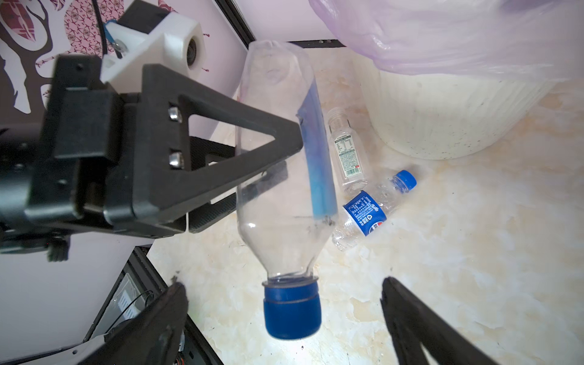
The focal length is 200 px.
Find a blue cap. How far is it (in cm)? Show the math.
Pixel: (290, 304)
Endpoints: (264, 314), (320, 308)
Size in pixels = √((320 − 264)² + (314 − 308)²) = 56 px
True size ≈ 2.8 cm
Distance = focal length × true size / size in pixels = 200 × 2.8 / 56 = 10.0 cm
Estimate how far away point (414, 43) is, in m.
0.157
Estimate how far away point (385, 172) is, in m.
0.369
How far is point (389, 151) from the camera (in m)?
0.379
